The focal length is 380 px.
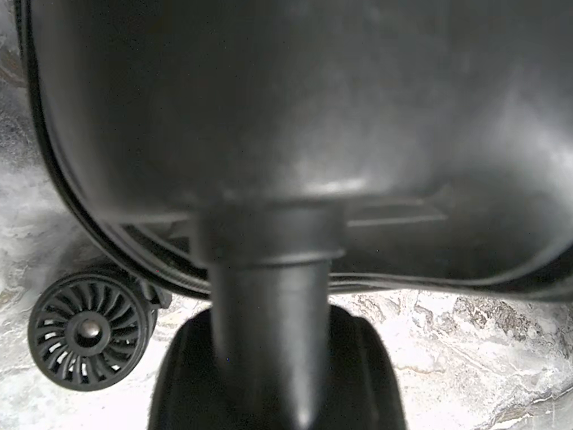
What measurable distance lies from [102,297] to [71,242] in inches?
1.81

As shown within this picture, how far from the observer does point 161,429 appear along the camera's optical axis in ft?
0.20

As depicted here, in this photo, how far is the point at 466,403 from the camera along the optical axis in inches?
13.89

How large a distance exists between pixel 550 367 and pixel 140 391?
1.434 feet

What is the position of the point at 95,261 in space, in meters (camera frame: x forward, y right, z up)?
(0.213, -0.109, -0.025)

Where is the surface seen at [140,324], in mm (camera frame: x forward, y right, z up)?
(186, -73, -51)

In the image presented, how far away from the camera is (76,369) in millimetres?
179

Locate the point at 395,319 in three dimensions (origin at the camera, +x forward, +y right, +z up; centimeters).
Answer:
(31.7, 9.2, -8.3)

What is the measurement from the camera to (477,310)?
1.201 ft

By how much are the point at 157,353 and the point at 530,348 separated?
389mm

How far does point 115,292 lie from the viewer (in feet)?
0.60

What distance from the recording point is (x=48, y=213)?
0.20 metres

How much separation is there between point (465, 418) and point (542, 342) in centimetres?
13.8

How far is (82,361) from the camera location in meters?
0.18

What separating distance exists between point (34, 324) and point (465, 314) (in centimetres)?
34.4

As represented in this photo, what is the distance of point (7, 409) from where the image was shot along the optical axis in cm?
19.0

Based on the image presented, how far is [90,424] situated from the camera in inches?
8.16

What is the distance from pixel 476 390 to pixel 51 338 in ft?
1.19
